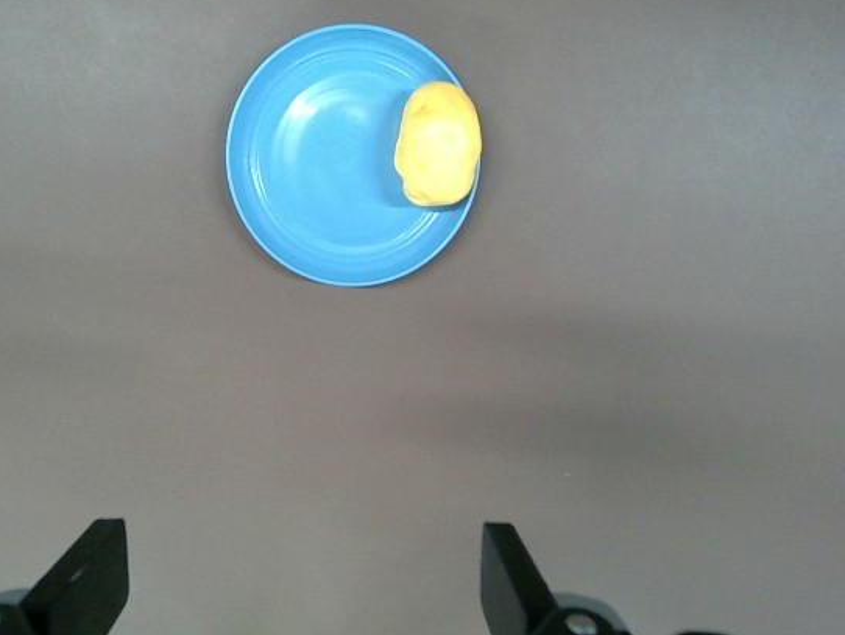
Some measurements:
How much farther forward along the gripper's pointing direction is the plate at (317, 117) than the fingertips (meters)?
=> 0.343
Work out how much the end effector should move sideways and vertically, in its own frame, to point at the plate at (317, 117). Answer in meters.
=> left 0.012 / up 0.180
